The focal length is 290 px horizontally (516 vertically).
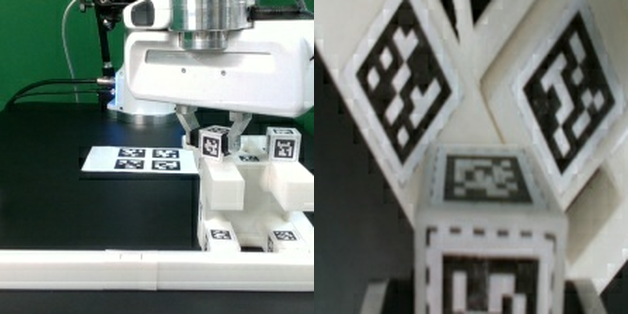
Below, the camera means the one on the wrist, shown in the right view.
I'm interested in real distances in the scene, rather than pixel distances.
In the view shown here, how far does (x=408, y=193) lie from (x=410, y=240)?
4.53 inches

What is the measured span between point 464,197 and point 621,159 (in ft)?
0.47

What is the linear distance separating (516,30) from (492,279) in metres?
0.05

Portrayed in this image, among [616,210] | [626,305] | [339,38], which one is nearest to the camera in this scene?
[339,38]

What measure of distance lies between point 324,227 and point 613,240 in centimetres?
18.4

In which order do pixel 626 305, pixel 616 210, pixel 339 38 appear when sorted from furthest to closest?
pixel 626 305 → pixel 616 210 → pixel 339 38

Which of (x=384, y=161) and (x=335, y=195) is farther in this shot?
(x=335, y=195)

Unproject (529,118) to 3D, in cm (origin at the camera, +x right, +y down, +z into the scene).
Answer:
(1.8, -0.7, 9.1)

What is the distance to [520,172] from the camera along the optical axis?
0.07 metres

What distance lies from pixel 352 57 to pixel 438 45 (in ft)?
0.08

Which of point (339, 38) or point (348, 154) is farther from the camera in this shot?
point (348, 154)

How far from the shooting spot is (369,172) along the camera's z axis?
19.2 centimetres

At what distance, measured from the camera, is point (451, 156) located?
0.08 metres

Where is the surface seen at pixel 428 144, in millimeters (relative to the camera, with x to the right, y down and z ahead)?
(-13, -2, 89)

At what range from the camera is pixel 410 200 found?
92mm

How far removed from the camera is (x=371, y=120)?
8.6cm

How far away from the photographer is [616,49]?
0.292ft

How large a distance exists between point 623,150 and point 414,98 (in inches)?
5.34

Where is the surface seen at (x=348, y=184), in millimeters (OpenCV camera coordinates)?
(-80, 10, 192)

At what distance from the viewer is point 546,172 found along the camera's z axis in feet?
0.31

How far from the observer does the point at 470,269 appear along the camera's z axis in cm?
5.8

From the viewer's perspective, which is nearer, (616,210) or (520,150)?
(520,150)

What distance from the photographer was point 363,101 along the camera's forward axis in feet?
0.28
